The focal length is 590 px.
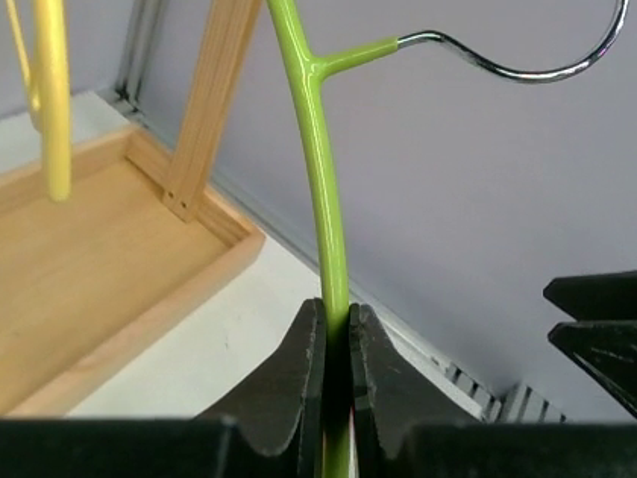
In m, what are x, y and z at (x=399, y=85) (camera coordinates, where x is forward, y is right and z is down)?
(0.701, 0.097, -0.183)

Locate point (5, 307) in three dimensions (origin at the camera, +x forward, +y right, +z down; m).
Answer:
(0.600, -0.309, 0.068)

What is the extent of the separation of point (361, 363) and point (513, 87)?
60.2 centimetres

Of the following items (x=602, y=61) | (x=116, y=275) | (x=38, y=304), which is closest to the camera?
(x=602, y=61)

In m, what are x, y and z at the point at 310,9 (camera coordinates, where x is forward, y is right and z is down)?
(0.713, -0.009, -0.277)

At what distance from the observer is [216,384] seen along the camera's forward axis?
0.640m

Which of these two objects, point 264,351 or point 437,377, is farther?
point 437,377

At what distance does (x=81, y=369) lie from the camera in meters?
0.542

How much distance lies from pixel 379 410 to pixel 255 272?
691 millimetres

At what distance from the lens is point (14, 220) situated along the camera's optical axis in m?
0.667

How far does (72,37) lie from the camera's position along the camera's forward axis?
2.525ft

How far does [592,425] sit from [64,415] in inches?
22.70

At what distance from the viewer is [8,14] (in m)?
0.666

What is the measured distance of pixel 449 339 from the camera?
82.3 cm

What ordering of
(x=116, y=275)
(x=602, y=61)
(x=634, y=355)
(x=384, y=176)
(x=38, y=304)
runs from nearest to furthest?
(x=634, y=355)
(x=602, y=61)
(x=38, y=304)
(x=116, y=275)
(x=384, y=176)

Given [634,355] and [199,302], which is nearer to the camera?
[634,355]

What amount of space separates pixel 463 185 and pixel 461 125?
0.078 meters

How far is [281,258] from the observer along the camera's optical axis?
796 mm

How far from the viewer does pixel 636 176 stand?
23.96 inches

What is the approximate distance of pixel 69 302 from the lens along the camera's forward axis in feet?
2.067

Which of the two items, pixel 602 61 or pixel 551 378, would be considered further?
pixel 551 378

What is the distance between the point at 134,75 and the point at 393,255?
47.1 centimetres

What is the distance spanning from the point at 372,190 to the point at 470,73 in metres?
0.210
